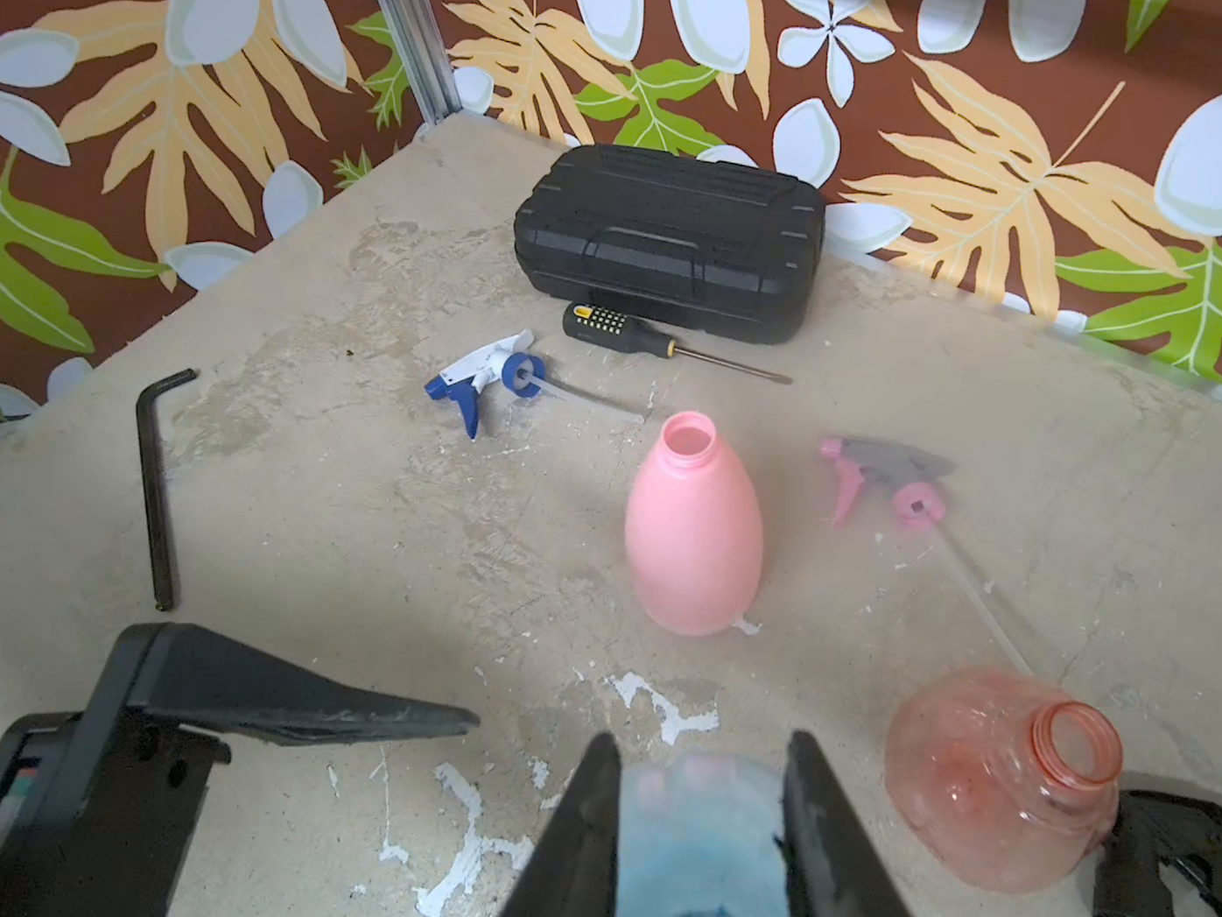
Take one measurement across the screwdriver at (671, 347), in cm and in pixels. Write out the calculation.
Actual size ≈ 19.0 cm
Opposite edges: (563, 315), (790, 382)
Size in the image = √((790 − 563)² + (382 − 315)²) = 237 px
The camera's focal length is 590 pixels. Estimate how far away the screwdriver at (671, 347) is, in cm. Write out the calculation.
Depth = focal length × actual size / size in the image = 590 × 19.0 / 237 = 47.3 cm
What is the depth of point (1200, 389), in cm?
46.3
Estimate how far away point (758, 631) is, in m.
0.366
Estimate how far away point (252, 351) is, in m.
0.503
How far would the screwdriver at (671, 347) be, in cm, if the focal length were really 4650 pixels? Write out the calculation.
Depth = focal length × actual size / size in the image = 4650 × 19.0 / 237 = 372.8 cm
